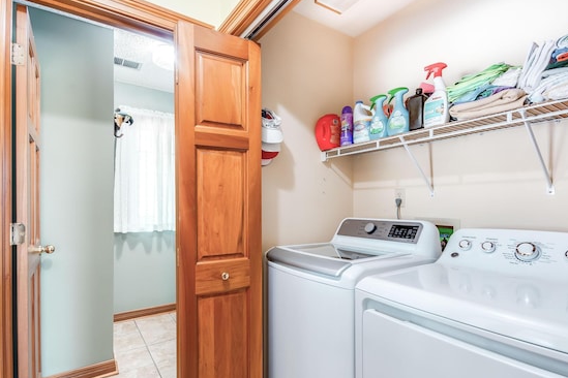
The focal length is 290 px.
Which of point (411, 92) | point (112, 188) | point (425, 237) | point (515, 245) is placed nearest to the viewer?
point (515, 245)

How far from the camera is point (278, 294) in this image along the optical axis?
5.10ft

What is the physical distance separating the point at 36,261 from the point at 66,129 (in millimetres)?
946

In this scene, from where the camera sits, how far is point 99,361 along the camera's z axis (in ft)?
7.18

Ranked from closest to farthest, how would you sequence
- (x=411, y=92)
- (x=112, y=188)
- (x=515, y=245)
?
1. (x=515, y=245)
2. (x=411, y=92)
3. (x=112, y=188)

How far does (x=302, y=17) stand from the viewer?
2017 mm

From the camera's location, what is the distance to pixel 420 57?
1806mm

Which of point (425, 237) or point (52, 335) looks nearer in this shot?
point (425, 237)

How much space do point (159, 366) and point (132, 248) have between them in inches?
60.4

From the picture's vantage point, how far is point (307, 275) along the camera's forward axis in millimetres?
1335

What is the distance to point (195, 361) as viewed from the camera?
132 cm

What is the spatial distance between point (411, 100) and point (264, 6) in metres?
0.92

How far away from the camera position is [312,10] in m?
1.96

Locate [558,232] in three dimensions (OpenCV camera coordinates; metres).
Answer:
(1.08, 0.17, 1.14)

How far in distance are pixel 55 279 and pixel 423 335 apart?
2.35 m

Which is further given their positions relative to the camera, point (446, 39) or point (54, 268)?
point (54, 268)

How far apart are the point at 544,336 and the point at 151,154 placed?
3.68 metres

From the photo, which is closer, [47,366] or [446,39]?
[446,39]

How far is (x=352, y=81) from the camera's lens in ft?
7.44

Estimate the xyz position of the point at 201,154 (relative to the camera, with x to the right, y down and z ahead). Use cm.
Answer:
(-39, -16, 137)

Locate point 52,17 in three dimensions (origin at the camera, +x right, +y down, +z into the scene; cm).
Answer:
(-163, -121, 205)

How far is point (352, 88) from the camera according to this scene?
7.46 ft

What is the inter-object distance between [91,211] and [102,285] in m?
0.58
